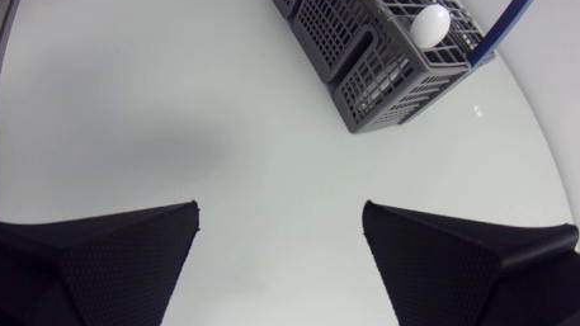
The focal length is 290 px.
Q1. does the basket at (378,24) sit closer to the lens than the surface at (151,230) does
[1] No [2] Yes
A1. [1] No

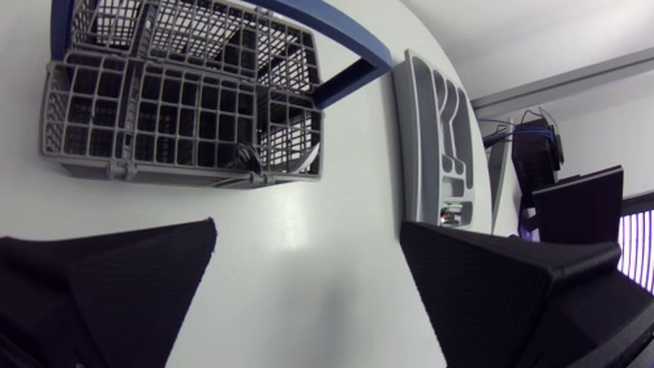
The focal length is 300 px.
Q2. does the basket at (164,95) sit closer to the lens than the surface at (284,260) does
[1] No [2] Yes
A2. [2] Yes

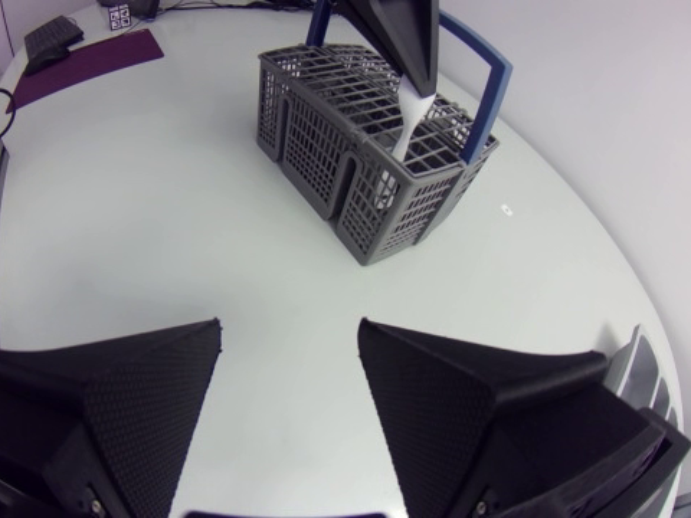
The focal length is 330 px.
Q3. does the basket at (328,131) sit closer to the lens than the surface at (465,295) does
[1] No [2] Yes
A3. [2] Yes

